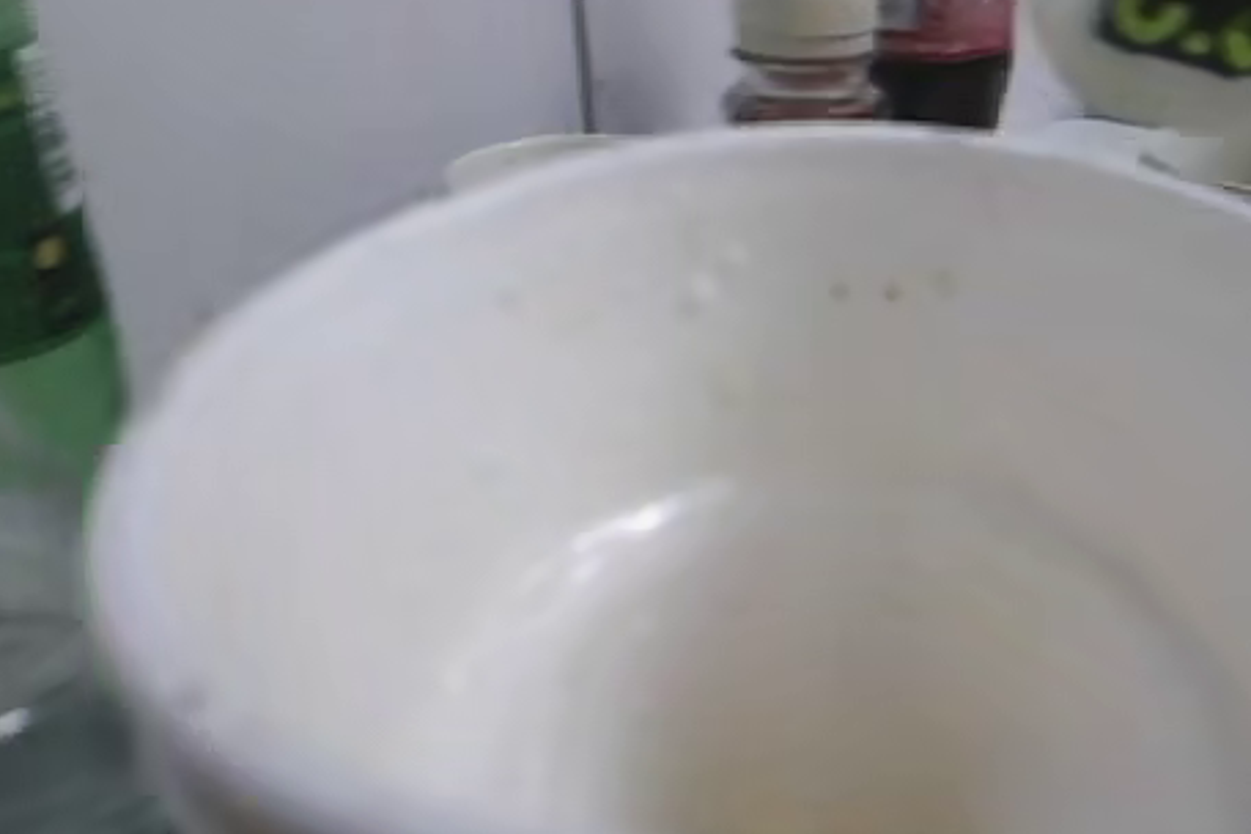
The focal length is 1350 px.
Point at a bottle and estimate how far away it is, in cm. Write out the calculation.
Pixel: (805, 15)
Endpoints: (737, 41), (874, 37)
Size in the image = √((874 − 737)² + (41 − 37)²) = 137 px
Real size ≈ 3.0 cm
Distance from the camera = focal length × real size / size in the image = 1350 × 3.0 / 137 = 29.6 cm
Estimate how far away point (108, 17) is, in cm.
35.5
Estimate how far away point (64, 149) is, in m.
0.271
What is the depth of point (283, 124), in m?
0.405
